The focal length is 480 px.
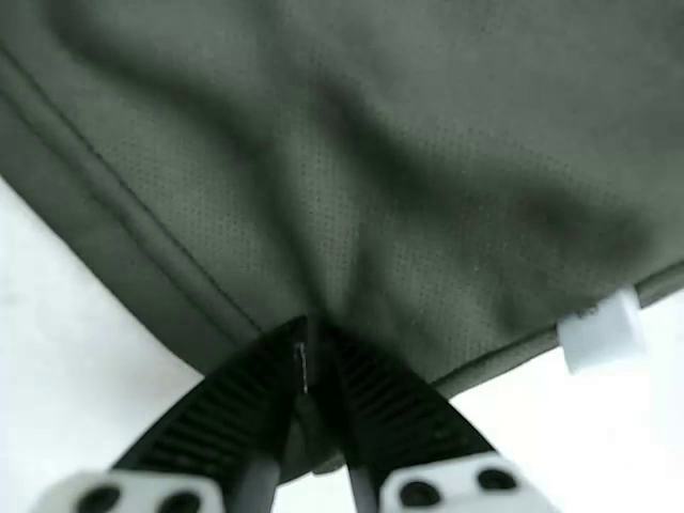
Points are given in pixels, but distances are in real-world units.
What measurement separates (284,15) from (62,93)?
56 millimetres

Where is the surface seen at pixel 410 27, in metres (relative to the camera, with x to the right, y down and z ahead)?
(0.015, -0.051, 0.108)

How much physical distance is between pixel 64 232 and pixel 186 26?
60 millimetres

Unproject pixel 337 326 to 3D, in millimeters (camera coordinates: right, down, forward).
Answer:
(-1, 18, 123)

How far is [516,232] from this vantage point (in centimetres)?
11.5

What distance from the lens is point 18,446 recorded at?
0.146 meters

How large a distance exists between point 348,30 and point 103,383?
0.373ft

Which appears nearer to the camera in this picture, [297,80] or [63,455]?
[297,80]

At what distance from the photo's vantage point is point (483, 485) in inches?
3.01

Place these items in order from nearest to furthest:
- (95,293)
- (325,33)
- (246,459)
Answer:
1. (246,459)
2. (325,33)
3. (95,293)

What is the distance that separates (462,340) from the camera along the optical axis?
12.0 centimetres

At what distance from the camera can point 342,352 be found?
11.0cm

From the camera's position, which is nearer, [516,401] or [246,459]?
[246,459]

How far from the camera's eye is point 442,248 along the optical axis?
11.8cm

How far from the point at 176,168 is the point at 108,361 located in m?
0.059

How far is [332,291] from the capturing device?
122 mm

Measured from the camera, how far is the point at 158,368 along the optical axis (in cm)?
13.4

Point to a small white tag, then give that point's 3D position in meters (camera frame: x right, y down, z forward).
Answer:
(604, 332), at (0.063, 0.018, 0.117)
